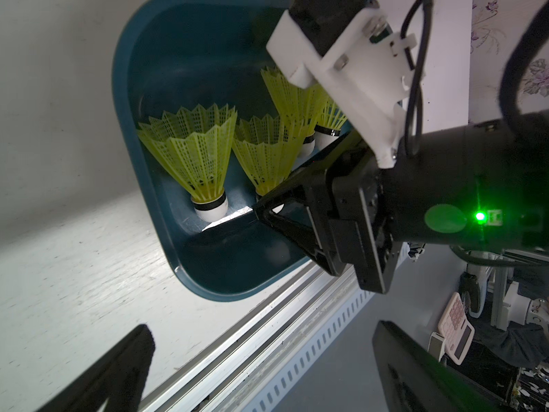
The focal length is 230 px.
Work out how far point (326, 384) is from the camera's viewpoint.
About 34.7 cm.
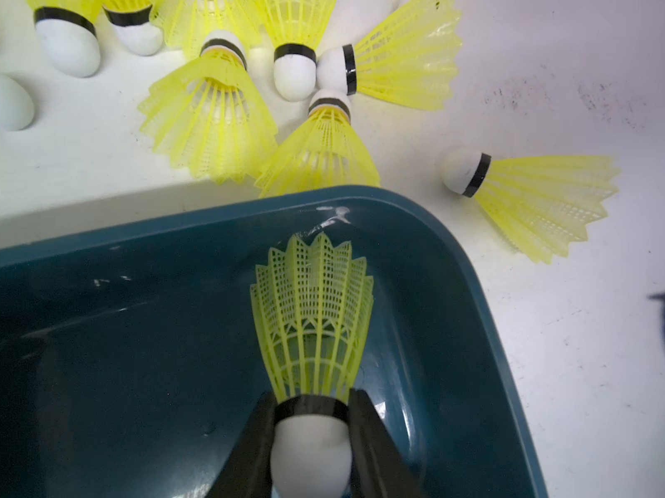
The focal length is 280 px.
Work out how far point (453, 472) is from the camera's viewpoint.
About 13.9 cm.
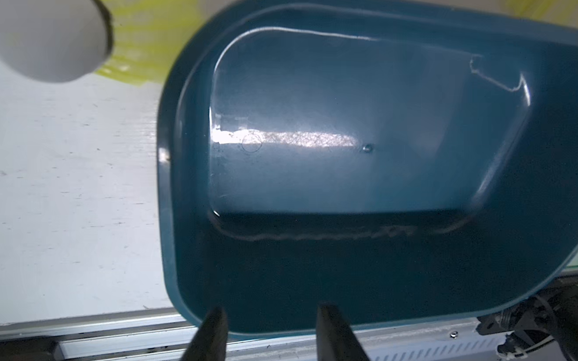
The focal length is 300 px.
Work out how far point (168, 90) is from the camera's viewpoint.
About 9.2 cm.
